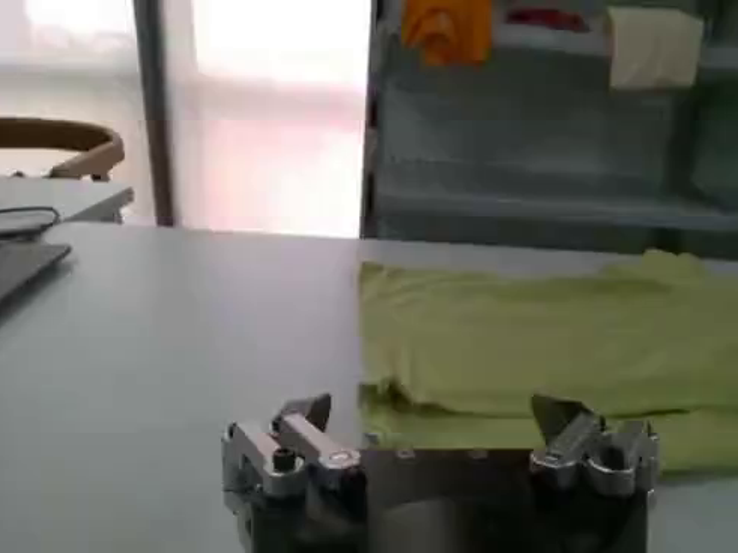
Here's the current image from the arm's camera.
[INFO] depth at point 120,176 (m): 1.75
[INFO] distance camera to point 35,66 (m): 1.63
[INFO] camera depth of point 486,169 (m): 1.42
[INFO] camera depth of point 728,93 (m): 1.26
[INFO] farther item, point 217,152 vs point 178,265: point 217,152
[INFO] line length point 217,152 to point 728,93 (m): 1.53
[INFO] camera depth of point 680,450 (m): 0.27
